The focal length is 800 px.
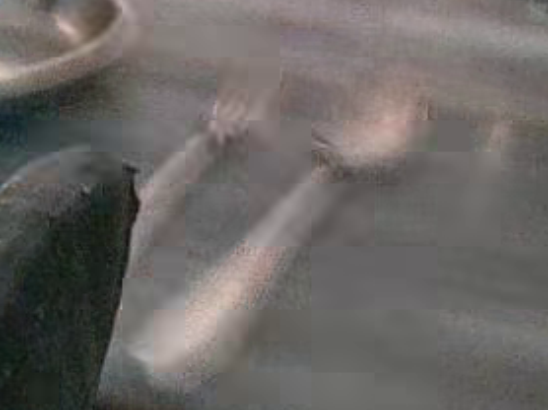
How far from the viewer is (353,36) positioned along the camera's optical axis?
1.437 feet

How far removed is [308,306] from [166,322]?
4.4 cm

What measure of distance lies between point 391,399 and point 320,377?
0.02 metres

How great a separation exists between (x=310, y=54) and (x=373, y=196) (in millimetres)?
134

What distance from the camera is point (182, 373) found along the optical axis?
0.23 metres

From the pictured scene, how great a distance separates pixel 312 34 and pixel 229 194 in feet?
0.56

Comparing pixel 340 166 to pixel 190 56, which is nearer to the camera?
pixel 340 166

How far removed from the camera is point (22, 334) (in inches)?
2.72

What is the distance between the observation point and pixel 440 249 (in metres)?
0.28

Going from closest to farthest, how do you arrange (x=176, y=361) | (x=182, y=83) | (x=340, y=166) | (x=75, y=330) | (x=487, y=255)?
(x=75, y=330) → (x=176, y=361) → (x=487, y=255) → (x=340, y=166) → (x=182, y=83)

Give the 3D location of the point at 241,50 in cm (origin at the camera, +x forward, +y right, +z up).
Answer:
(40.9, -1.7, 8.1)

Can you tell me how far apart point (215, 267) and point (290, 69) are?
0.16 meters

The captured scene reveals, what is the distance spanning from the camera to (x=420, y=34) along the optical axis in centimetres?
45.0

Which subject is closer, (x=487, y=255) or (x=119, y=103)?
(x=487, y=255)

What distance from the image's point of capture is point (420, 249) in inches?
10.95

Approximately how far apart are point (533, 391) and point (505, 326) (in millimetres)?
27

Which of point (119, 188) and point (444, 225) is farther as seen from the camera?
point (444, 225)

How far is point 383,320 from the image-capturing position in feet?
0.81

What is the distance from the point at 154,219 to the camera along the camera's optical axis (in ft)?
0.93

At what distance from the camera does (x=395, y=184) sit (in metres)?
0.31

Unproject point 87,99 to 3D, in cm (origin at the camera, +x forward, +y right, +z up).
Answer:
(35.2, -8.2, 4.7)

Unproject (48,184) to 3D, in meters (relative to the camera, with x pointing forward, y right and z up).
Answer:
(0.085, -0.024, 0.002)

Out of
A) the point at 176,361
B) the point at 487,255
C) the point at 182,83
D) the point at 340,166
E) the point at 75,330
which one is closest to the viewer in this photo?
the point at 75,330
